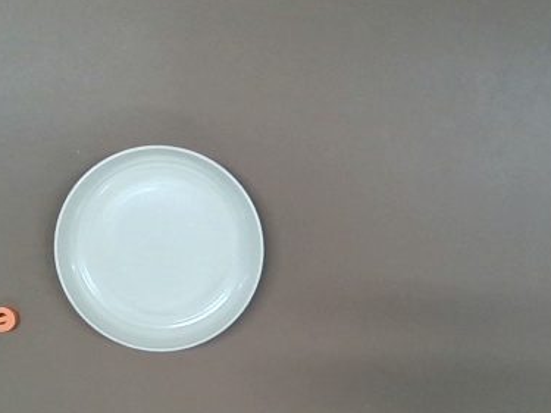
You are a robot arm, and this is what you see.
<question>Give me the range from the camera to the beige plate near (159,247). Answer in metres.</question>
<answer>I'd estimate 0.550 m.</answer>
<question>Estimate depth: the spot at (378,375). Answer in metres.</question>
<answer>Depth: 0.588 m.</answer>
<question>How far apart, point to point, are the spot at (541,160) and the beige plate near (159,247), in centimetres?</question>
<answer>It comes to 38.4 cm.</answer>
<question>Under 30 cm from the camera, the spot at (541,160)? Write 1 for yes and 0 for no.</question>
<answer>0</answer>
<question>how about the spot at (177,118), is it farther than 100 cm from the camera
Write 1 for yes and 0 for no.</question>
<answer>0</answer>
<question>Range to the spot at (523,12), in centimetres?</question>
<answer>Looks like 57.0 cm.</answer>
